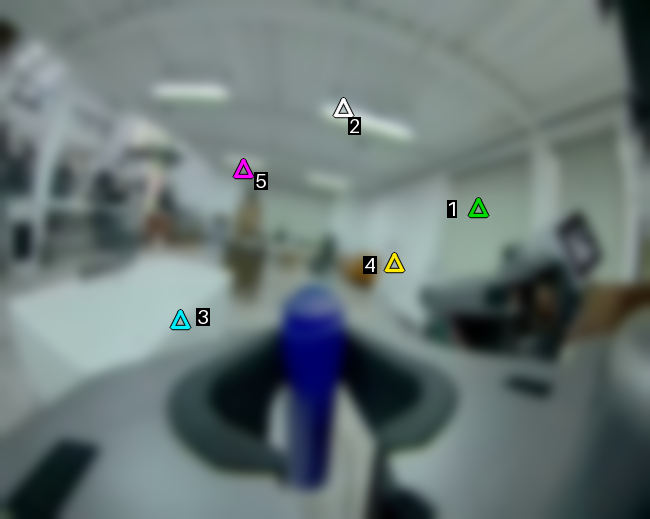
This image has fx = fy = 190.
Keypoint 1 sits 8.0 feet from the camera.
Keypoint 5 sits 15.7 feet from the camera.
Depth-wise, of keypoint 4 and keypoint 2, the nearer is keypoint 2.
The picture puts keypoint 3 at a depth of 2.6 feet.
